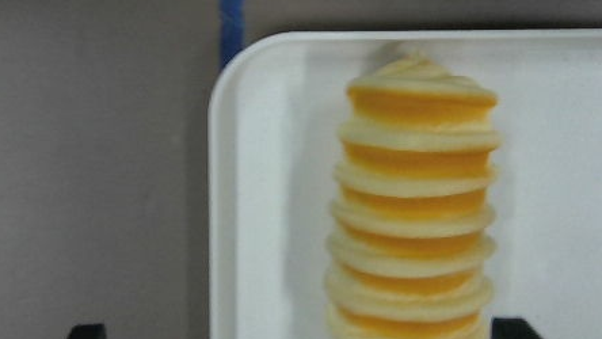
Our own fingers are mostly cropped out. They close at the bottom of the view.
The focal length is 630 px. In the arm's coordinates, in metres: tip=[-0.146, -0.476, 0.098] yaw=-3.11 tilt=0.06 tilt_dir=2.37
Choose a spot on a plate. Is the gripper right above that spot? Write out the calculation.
Plate: pixel (585, 197)
Where the gripper would land: (268, 213)
Offset right in the image ≈ 0.133 m
Offset up in the image ≈ 0.002 m
Image right, in the arm's axes = (cos(yaw), sin(yaw)) = (cos(-3.11), sin(-3.11)) = (-1.000, -0.032)
Image up, in the arm's axes = (-sin(yaw), cos(yaw)) = (0.032, -1.000)
Move = offset right · image right + offset up · image up = 0.133 · (-1.000, -0.032) + 0.002 · (0.032, -1.000) = (-0.133, -0.006) m
Goal = tip + move = (-0.146, -0.476) + (-0.133, -0.006) = (-0.279, -0.482) m
Distance to move = √((-0.133)² + (-0.006)²) = 0.133 m
Lined up (within 0.02 m)? 0.133 ≥ 0.02, so no
